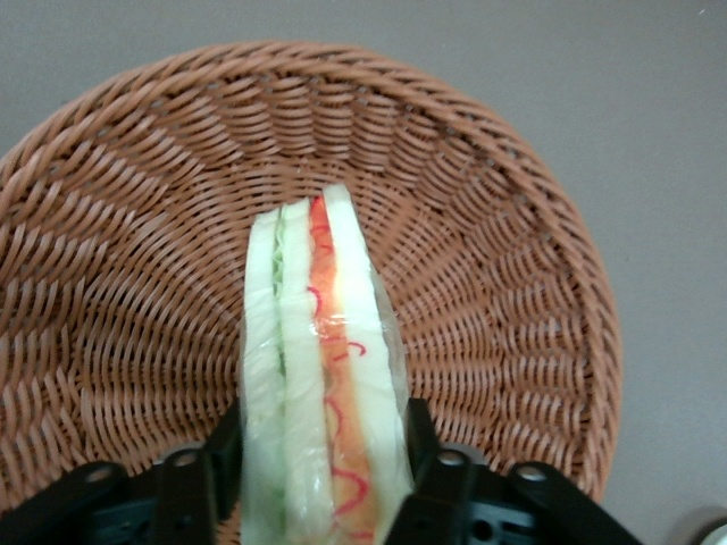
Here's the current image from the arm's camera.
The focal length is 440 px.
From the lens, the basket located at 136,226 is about 213 mm away.
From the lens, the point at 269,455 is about 137 mm away.
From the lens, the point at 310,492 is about 133 mm away.
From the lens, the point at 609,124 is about 263 mm away.
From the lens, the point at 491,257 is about 229 mm away.
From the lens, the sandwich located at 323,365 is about 146 mm away.
